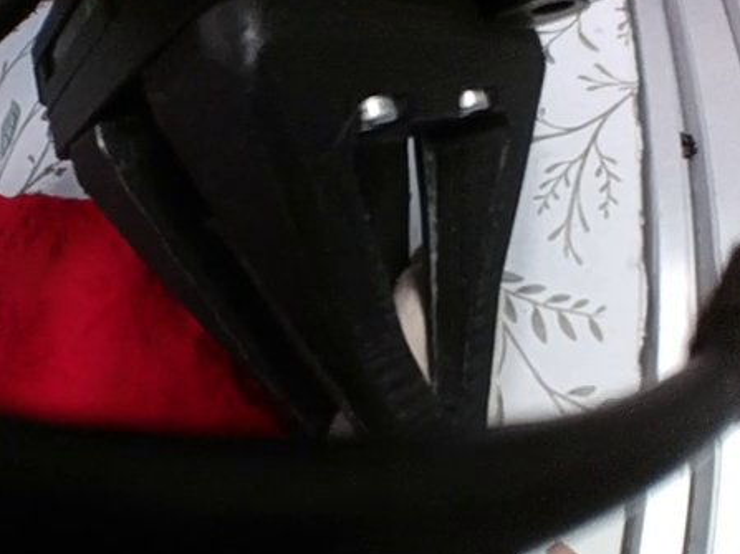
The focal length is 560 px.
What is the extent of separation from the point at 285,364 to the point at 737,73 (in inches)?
7.04

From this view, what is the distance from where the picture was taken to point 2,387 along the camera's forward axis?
11.4 centimetres

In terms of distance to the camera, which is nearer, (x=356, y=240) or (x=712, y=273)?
(x=356, y=240)

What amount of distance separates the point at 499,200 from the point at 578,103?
0.085 m

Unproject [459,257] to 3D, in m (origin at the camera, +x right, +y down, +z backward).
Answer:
(0.015, -0.003, -0.093)

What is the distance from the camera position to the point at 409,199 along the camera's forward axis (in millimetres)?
110

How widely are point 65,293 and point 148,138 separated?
65mm

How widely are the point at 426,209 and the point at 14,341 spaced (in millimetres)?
103

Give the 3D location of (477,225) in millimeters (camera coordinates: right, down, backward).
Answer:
(18, -8, -92)

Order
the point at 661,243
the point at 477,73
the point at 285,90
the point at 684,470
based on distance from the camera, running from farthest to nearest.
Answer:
the point at 661,243, the point at 684,470, the point at 477,73, the point at 285,90

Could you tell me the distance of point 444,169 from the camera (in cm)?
9.5

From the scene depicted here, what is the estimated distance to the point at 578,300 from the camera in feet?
0.420

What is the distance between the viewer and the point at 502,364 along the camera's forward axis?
0.403 ft

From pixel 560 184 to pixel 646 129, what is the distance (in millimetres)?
37

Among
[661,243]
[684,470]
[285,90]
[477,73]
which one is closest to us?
[285,90]

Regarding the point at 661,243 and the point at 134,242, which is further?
the point at 661,243

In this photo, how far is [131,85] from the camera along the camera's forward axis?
6.8 centimetres

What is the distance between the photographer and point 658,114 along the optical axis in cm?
15.2

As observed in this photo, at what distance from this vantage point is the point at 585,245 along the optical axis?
0.134 m

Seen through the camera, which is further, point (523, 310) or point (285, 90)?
point (523, 310)

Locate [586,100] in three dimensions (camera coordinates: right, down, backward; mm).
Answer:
(65, -53, -155)

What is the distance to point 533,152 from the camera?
14.7cm

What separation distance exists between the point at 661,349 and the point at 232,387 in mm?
99
